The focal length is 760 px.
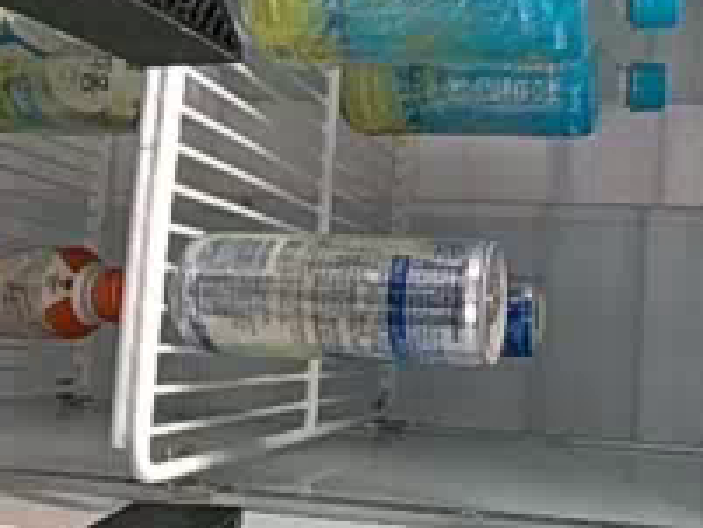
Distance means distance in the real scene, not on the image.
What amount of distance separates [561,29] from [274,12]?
0.136m

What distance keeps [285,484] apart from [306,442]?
0.135 meters

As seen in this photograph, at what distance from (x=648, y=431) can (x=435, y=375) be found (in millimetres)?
179

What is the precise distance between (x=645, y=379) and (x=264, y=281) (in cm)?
37.6

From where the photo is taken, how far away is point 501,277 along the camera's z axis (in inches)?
12.61

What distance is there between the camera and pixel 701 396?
557 mm

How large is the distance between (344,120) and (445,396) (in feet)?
0.776

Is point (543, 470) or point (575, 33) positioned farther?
point (543, 470)

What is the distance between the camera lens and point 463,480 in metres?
0.396

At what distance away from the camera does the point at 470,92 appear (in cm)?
46.6

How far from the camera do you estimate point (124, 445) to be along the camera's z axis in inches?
12.79

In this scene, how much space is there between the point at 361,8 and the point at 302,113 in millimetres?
147

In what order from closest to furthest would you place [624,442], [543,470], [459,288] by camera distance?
[459,288] < [543,470] < [624,442]

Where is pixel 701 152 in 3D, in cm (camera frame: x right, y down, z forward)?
(27.5, -9.0, 56.3)

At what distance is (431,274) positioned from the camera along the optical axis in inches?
11.81

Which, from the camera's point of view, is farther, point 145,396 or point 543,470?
point 543,470

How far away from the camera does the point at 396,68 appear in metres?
0.481

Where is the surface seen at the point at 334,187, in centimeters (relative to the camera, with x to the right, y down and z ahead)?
(-0.9, -5.2, 53.5)

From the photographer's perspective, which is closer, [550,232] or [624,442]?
[624,442]

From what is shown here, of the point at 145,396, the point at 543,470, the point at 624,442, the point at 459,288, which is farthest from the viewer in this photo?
the point at 624,442

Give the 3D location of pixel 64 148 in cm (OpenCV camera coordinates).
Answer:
(-22.9, -9.4, 69.0)

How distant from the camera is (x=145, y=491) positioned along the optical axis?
1.121 feet

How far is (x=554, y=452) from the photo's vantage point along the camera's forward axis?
1.685 ft
